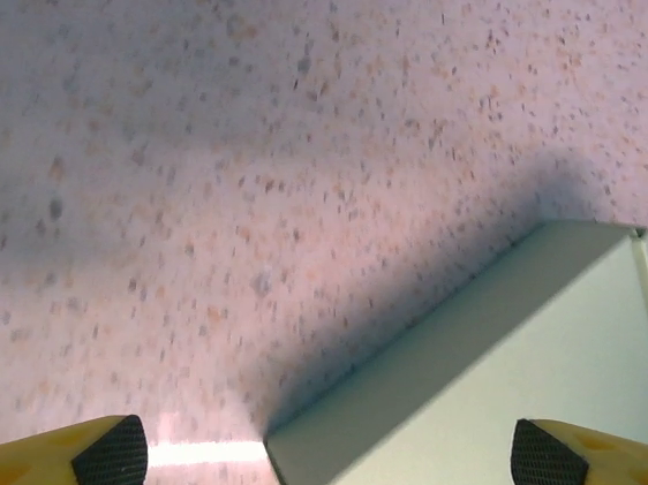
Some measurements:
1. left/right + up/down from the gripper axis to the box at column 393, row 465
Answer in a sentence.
You'd move 0.020 m to the right and 0.041 m down.
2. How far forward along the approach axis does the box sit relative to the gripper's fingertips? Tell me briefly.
0.028 m more.
